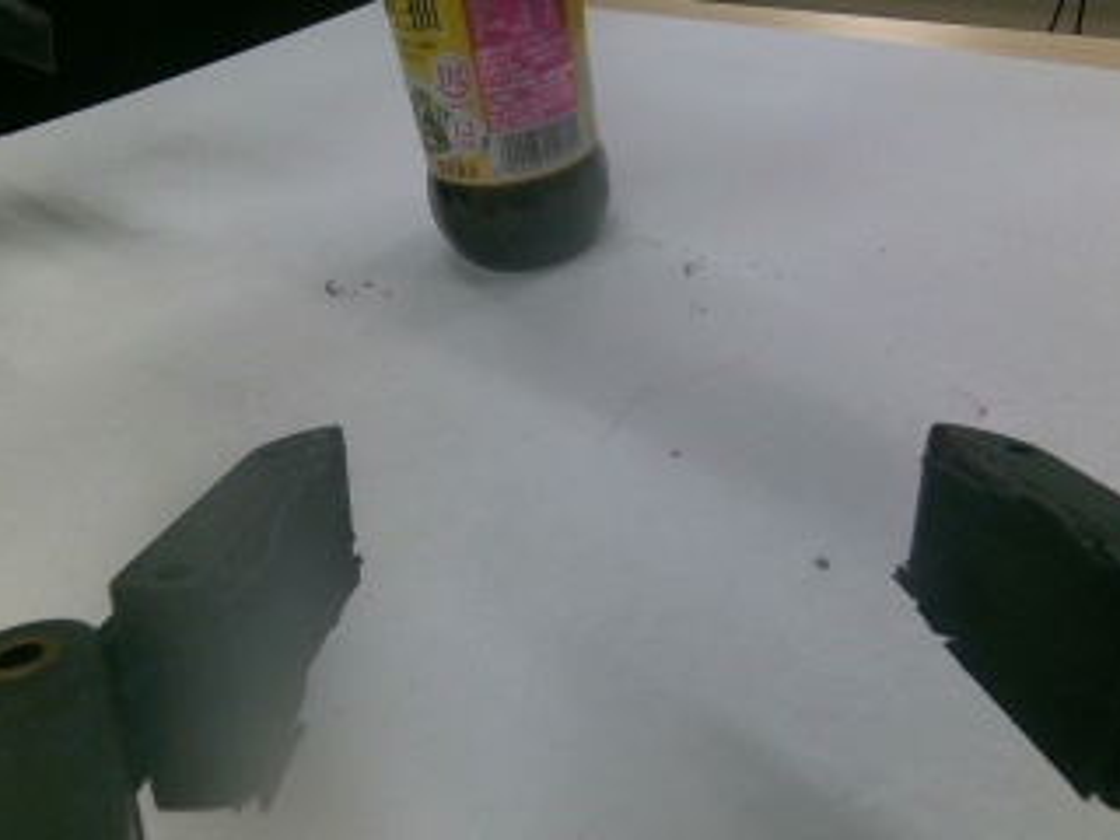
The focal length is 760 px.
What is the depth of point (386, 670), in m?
0.159
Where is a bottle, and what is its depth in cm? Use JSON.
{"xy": [495, 54], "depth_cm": 21.8}
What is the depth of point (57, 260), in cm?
33.1
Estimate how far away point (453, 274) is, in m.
0.276
